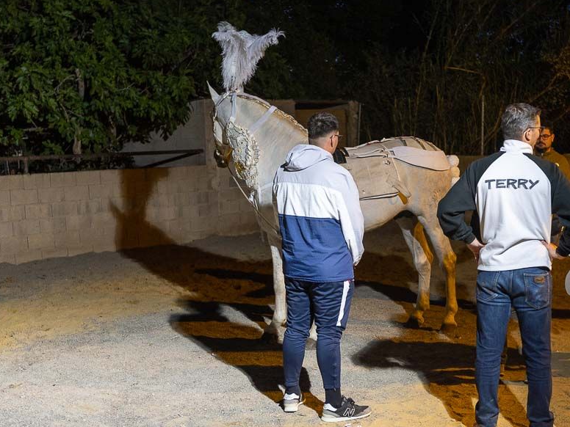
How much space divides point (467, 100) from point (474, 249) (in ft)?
38.6

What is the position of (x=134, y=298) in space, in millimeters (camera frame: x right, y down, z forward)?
(-1590, 905, 7811)

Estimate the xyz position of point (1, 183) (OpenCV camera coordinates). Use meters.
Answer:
(-3.68, -0.38, 9.76)

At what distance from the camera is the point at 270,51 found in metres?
14.0

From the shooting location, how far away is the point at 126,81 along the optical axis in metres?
11.3

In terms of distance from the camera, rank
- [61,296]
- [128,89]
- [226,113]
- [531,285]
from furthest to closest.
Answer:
[128,89] > [61,296] > [226,113] > [531,285]

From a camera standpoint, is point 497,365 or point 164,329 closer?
point 497,365

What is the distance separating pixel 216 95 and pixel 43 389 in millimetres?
2536

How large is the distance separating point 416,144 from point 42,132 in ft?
23.4

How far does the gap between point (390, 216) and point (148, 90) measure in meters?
6.35

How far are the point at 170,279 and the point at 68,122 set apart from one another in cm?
349

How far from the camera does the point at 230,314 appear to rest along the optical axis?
705 cm

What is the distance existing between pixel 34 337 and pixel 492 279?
428 cm

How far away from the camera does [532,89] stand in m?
14.3

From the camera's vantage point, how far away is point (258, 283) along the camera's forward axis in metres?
8.54

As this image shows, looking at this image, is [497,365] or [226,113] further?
[226,113]

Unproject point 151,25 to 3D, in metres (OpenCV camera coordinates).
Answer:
(-2.02, -2.87, 11.33)

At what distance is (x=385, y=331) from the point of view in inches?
249

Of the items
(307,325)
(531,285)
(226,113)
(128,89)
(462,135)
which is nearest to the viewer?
(531,285)

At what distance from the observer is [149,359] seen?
5.69 metres

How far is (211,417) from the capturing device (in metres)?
4.43

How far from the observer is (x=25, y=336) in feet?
21.3

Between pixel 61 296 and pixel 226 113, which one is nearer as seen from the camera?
pixel 226 113
